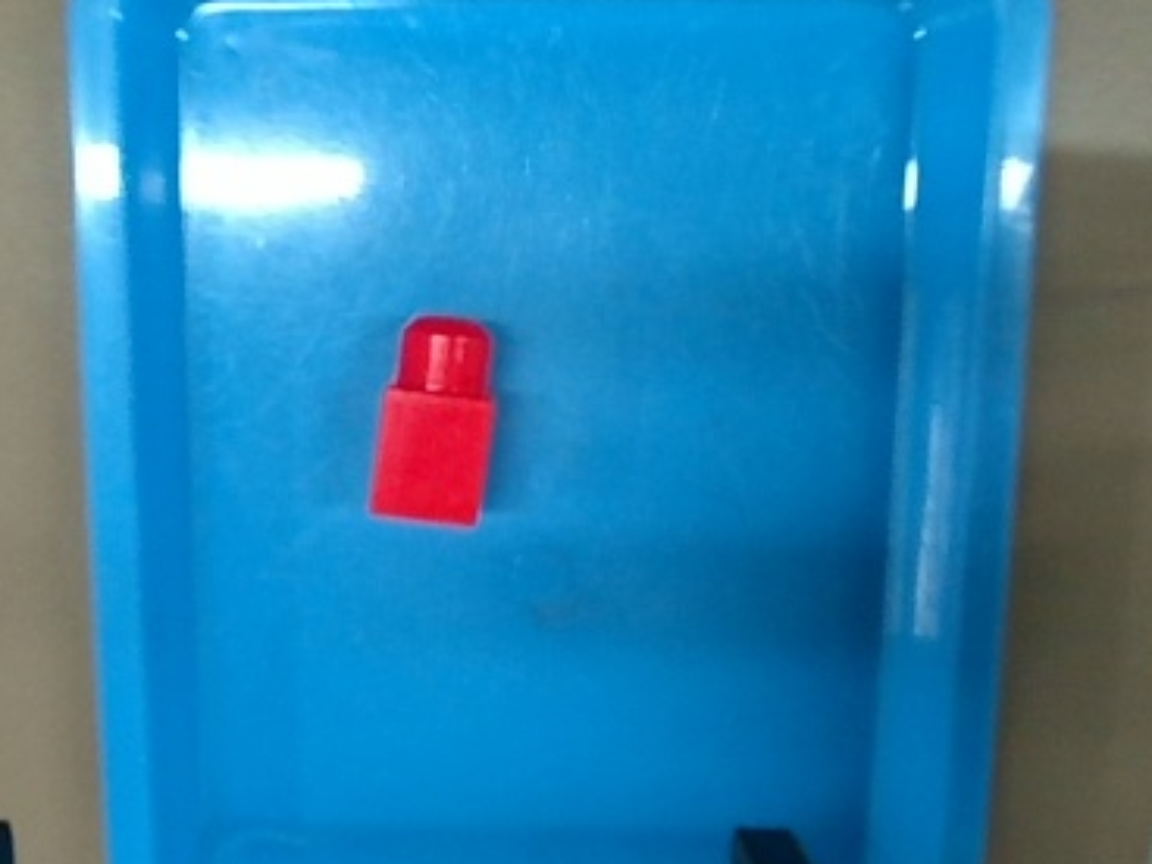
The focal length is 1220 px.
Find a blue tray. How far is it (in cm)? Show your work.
Position in the image: (699, 139)
Edges: (89, 455), (1015, 455)
Size in pixels = 1015 − 89 = 926 px
Actual size ≈ 26.4 cm
Distance from the camera = focal length × actual size / size in pixels = 1220 × 26.4 / 926 = 34.8 cm
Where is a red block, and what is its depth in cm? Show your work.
Position in the image: (433, 446)
Edges: (424, 521), (451, 319)
Size in pixels = √((451 − 424)² + (521 − 319)²) = 204 px
Actual size ≈ 5.7 cm
Distance from the camera = focal length × actual size / size in pixels = 1220 × 5.7 / 204 = 34.1 cm
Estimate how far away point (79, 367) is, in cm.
36.6
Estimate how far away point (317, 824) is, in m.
0.39
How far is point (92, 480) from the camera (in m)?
0.34
